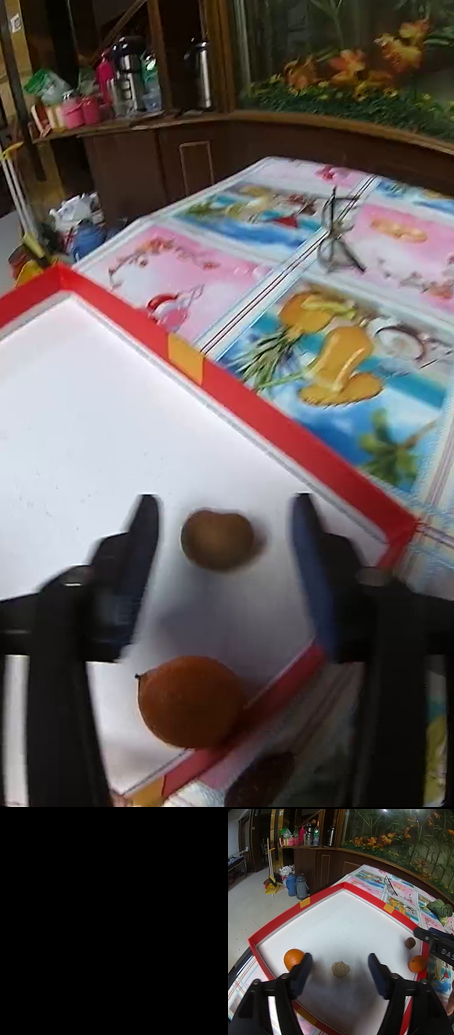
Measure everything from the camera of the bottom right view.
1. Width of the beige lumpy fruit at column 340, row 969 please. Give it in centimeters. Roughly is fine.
2cm
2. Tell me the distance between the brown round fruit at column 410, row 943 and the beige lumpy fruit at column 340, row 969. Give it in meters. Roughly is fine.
0.14m
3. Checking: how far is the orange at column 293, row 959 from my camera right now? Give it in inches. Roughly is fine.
5in
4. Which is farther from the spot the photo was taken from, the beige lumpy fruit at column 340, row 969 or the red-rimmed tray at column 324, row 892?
the red-rimmed tray
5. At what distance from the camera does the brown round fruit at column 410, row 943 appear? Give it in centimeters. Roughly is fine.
17cm
